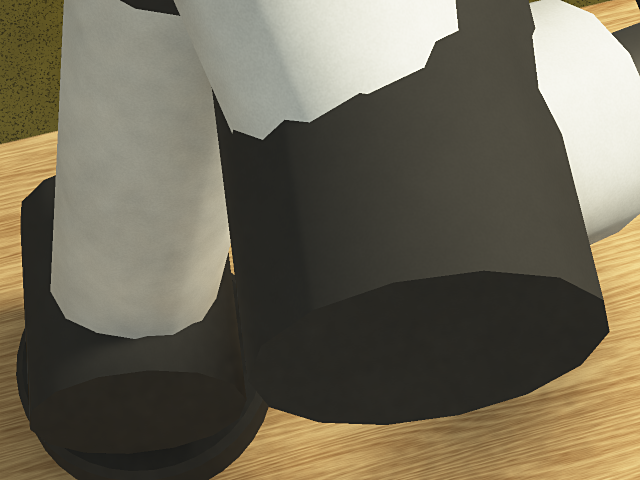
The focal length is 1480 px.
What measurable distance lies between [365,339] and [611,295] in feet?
1.522

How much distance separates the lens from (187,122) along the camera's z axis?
1.725 ft

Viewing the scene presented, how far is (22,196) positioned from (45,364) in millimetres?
213

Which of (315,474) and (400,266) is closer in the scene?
(400,266)

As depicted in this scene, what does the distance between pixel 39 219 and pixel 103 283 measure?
10.3cm

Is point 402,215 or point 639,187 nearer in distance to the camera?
point 402,215

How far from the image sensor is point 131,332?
2.206ft

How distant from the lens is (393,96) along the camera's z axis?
404 millimetres

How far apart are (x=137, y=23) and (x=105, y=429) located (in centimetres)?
30.0

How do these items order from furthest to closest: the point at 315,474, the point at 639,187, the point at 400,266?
the point at 315,474 → the point at 639,187 → the point at 400,266

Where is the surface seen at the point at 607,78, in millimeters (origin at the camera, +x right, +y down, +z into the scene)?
(86, -48, 443)

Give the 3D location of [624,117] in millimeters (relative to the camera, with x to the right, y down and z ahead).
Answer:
(91, -37, 442)

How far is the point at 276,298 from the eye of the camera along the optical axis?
0.400m

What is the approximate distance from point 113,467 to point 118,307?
0.465 feet

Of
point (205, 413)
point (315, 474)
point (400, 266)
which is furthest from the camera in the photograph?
point (315, 474)

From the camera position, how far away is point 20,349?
79.7 centimetres

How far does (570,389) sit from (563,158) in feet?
1.357

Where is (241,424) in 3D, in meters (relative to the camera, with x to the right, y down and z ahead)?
(-0.041, 0.097, 0.775)

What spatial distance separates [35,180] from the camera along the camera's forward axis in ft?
2.902

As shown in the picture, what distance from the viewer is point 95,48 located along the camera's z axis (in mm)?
504

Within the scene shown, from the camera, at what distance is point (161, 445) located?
756 millimetres

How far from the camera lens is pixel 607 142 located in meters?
0.440

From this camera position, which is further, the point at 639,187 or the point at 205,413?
the point at 205,413
